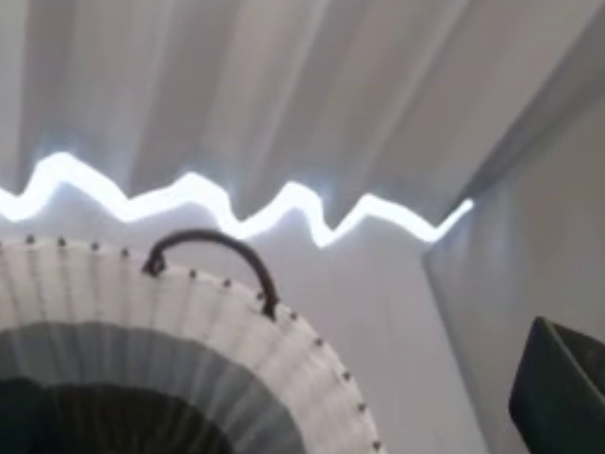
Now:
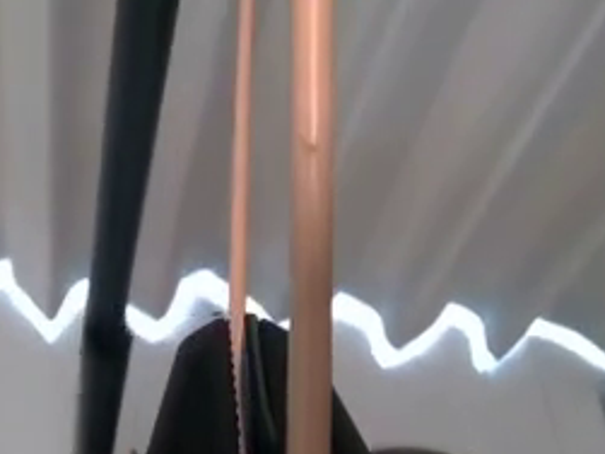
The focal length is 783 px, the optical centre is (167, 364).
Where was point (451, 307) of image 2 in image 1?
[291, 186]
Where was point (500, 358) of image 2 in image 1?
[335, 230]
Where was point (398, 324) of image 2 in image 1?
[241, 199]
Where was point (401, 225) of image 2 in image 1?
[230, 97]
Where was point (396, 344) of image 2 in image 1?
[240, 217]
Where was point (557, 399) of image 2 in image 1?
[384, 263]
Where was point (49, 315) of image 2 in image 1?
out of view
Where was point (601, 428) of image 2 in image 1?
[421, 287]
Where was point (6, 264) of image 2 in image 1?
out of view
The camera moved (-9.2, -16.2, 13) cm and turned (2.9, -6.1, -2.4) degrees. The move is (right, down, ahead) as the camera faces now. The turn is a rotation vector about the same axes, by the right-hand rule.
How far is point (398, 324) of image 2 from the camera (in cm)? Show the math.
Match in image 1: (241, 199)
Lens distortion: small
Corrected for the turn = (241, 199) rotated by (-2.9, 6.1, 2.4) degrees = (331, 243)
Disparity in y = 243 - 324 = -81 px
Pixels from centre = 243 - 364 = -121 px
Depth = (focal length * move down - pixels from centre * move ahead) / disparity = (783 * (-16.2) - (-121) * 13) / (-81) = (-12684.6 - (-1573)) / (-81) = -11111.6 / (-81) = 137.2 cm
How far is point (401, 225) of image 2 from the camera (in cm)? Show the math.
Match in image 1: (230, 97)
Lens distortion: small
Corrected for the turn = (230, 97) rotated by (-2.9, 6.1, 2.4) degrees = (324, 142)
Disparity in y = 142 - 225 = -83 px
Pixels from centre = 142 - 364 = -222 px
Depth = (focal length * move down - pixels from centre * move ahead) / disparity = (783 * (-16.2) - (-222) * 13) / (-83) = (-12684.6 - (-2886)) / (-83) = -9798.6 / (-83) = 118.1 cm
